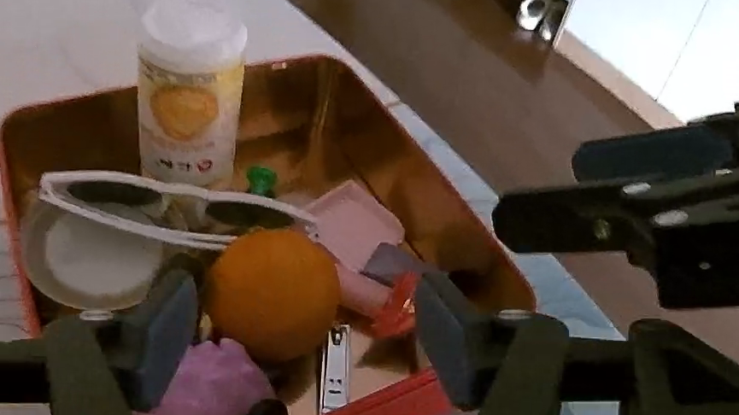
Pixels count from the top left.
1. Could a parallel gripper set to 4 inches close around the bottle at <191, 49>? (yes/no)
Yes.
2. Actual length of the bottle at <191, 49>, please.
around 8 centimetres
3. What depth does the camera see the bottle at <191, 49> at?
I'd estimate 24 centimetres.
